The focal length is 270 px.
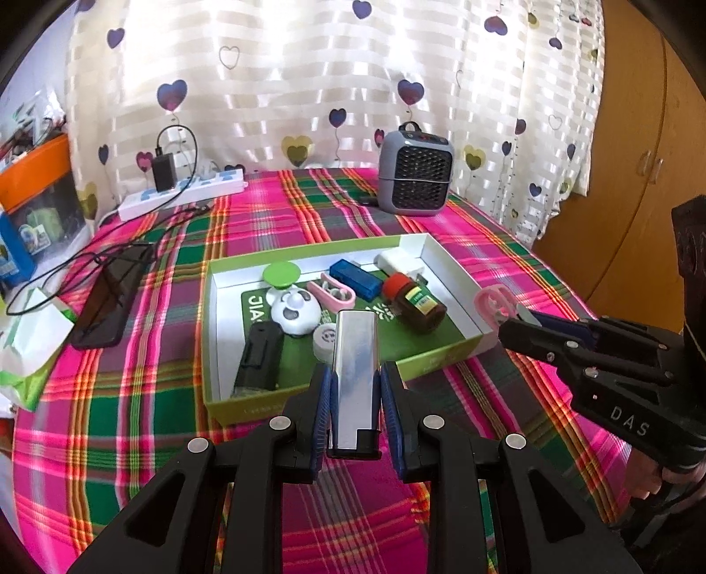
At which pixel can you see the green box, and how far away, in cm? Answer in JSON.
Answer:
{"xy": [294, 404], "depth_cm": 8.9}

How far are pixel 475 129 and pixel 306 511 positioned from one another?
0.82 metres

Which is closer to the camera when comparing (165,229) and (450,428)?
(450,428)

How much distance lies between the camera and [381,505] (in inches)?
5.16

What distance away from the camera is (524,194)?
765 millimetres

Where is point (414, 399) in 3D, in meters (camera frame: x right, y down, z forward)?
(0.022, 0.035, 0.090)

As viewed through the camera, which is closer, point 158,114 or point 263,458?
point 263,458

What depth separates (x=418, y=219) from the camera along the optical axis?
0.41 m

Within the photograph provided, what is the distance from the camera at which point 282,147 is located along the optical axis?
495 millimetres

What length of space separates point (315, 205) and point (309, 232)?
0.09 metres

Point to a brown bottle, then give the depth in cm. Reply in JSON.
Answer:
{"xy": [417, 304], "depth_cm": 22.0}

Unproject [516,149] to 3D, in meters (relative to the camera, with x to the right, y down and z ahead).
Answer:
(0.554, -0.511, 0.692)

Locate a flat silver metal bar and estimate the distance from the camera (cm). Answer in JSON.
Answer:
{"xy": [355, 375], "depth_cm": 11.9}

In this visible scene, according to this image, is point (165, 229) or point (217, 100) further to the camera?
point (217, 100)

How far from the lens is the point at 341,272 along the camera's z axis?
0.26 meters

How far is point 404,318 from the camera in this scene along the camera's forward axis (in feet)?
0.81

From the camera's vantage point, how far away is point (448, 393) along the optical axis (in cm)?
19.4

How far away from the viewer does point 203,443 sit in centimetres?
6.3

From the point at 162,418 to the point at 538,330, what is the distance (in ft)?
0.82

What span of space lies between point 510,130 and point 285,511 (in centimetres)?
88.8
